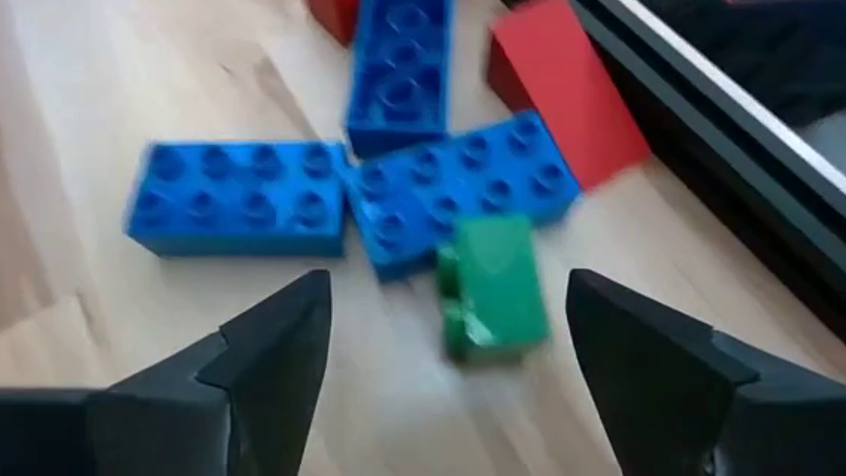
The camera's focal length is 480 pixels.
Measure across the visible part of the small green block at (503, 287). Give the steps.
Actual size ≈ 2.7 cm
Edge pixels: (441, 295), (539, 283)
Size in the image = √((539 - 441)² + (295 - 283)²) = 99 px
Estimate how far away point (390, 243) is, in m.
0.134
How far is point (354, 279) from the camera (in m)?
0.151
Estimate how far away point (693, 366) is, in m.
0.065
